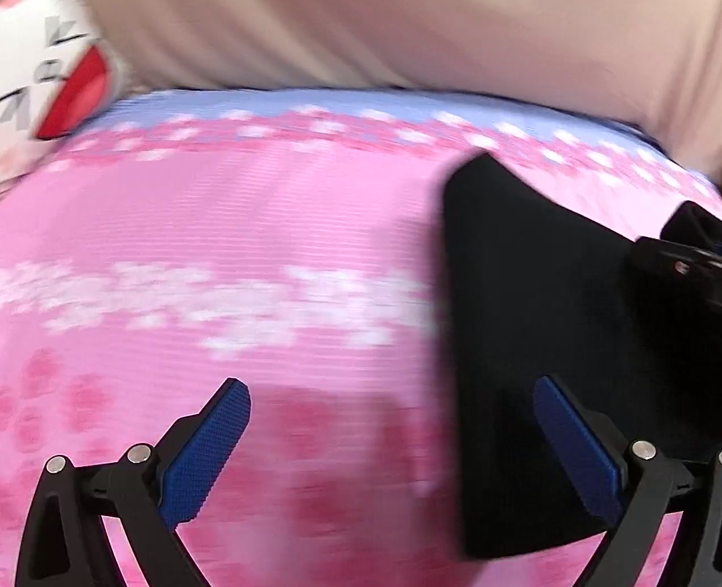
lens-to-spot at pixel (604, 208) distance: 32.4 cm
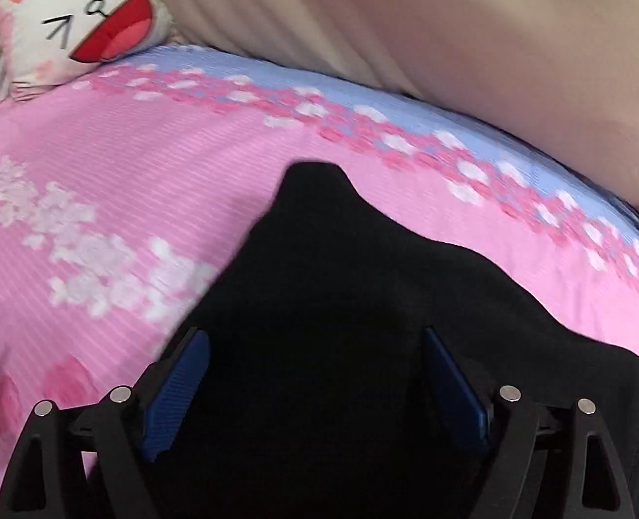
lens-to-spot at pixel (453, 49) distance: 27.2 cm
